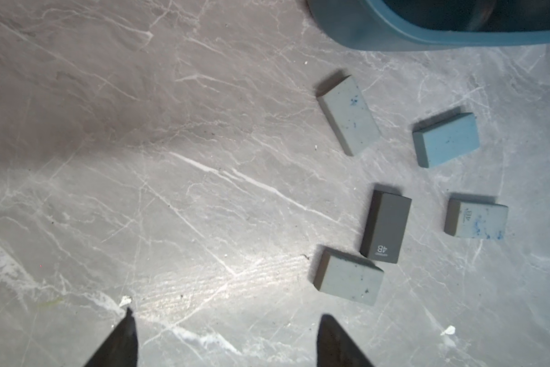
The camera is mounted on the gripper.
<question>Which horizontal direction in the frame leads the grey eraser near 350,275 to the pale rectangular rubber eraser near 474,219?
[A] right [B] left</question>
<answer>[A]</answer>
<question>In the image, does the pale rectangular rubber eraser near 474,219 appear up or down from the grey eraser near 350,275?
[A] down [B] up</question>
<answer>[B]</answer>
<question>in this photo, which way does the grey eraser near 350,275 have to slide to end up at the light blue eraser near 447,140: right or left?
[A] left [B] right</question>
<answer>[B]</answer>
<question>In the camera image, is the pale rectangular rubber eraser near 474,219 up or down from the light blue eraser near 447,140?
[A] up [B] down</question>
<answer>[B]</answer>
